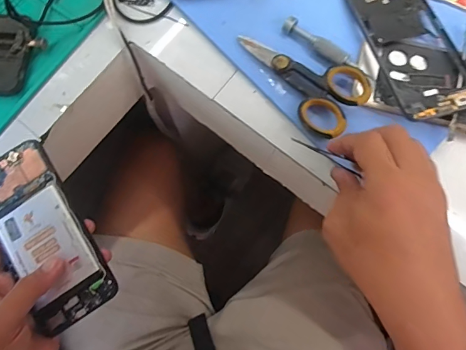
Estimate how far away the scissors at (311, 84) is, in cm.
39.1
